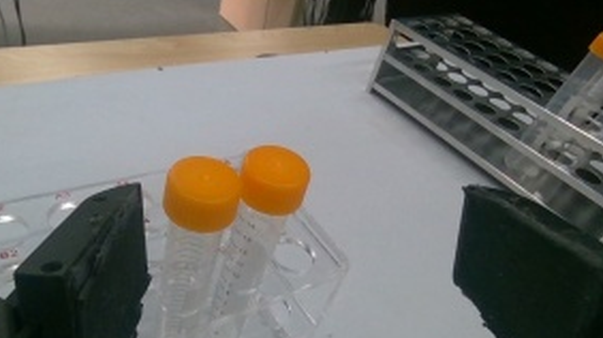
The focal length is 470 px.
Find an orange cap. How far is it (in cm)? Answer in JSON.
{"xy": [202, 191], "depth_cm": 12.4}
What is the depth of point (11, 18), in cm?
141.1
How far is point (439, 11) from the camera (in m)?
1.28
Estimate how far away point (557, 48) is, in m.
1.01
